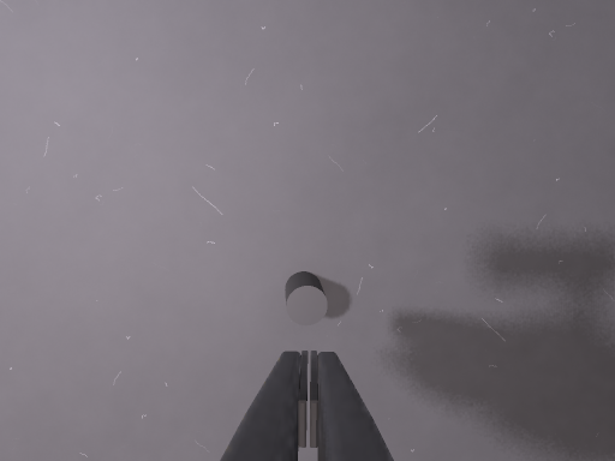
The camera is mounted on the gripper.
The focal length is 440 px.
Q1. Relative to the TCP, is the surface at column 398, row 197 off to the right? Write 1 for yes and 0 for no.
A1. 1

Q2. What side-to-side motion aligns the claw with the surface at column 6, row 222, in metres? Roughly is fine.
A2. About 0.15 metres to the left.

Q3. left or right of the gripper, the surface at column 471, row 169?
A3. That's right.

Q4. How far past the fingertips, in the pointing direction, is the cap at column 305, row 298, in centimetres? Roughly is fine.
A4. About 8 centimetres, forward only.

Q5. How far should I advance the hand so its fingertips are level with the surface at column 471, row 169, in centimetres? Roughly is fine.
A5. Looks like 11 centimetres.

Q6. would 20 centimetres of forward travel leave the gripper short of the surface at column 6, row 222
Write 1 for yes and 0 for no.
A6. 0

